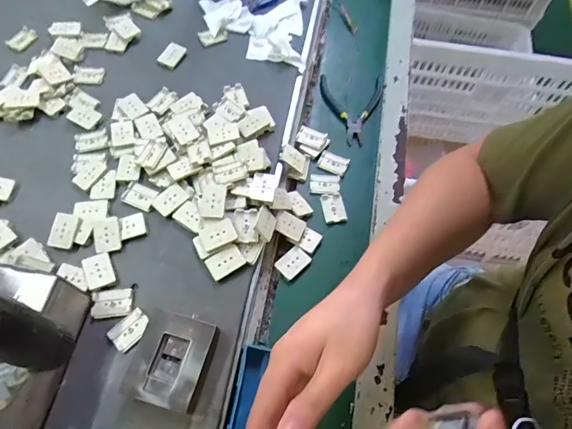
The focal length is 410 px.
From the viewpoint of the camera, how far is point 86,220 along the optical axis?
45.0 cm

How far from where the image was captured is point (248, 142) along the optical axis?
488mm

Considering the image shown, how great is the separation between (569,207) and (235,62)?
0.44m

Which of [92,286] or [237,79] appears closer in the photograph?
[92,286]

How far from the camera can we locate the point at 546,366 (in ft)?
1.06

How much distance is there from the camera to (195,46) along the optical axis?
0.57 metres

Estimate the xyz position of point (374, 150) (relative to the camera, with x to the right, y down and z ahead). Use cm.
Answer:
(12.0, -8.7, 55.2)

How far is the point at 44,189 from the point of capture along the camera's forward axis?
472mm

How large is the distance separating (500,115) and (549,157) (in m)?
0.81

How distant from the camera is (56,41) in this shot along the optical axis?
550 millimetres

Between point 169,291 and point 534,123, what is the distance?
0.38 m

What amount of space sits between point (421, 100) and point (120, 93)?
0.74 m

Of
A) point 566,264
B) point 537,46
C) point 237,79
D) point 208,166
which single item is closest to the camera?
point 566,264

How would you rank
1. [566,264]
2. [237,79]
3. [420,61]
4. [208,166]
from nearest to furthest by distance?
[566,264] < [208,166] < [237,79] < [420,61]

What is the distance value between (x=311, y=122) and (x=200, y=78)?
0.17 metres

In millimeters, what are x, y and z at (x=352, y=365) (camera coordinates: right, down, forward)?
(43, 97, 261)

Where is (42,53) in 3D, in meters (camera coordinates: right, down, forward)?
(-0.328, -0.216, 0.546)

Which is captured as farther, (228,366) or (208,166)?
(208,166)

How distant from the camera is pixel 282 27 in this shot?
0.59 m

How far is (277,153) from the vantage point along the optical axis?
523 mm

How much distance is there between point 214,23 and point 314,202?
0.978ft

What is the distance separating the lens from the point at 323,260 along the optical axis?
47.9cm

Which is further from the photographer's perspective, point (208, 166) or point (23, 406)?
point (208, 166)
